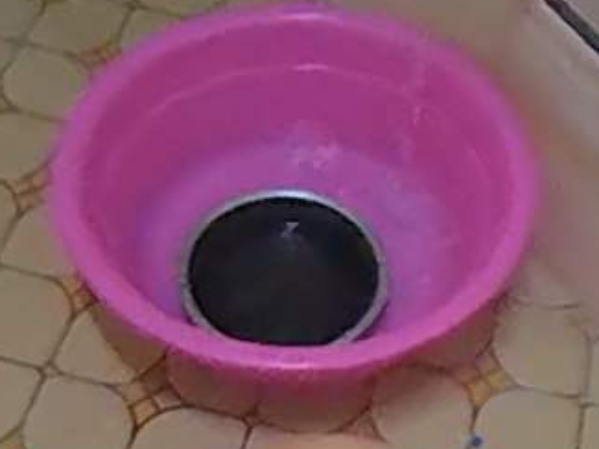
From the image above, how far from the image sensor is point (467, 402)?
40.68 inches

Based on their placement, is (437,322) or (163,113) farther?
(163,113)

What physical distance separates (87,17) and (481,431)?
2.358ft

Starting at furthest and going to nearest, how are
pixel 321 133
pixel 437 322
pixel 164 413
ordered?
pixel 321 133 > pixel 164 413 > pixel 437 322

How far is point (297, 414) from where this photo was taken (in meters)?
1.03

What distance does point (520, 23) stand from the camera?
1073 millimetres

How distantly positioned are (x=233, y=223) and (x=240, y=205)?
32 millimetres

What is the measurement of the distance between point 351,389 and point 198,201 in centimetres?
27.8

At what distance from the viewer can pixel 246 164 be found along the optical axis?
116.8 cm

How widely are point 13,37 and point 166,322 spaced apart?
1.788 feet

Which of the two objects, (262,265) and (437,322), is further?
(262,265)

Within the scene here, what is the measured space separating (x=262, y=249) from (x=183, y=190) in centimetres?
14.3

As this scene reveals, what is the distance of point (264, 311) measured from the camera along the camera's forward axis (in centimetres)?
103.4

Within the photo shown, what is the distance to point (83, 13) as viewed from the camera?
4.473 ft

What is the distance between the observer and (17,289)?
1132mm

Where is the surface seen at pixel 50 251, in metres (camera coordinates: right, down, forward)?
(-0.260, 0.029, 1.149)

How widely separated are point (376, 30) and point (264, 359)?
1.307ft

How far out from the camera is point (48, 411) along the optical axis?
1.05m

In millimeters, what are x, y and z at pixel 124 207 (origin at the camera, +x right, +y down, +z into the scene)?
(-183, -18, 1150)

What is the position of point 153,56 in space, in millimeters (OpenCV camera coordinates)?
(-143, -167, 1089)

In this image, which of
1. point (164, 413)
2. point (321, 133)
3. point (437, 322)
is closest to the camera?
point (437, 322)

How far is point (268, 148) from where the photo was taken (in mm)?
1167
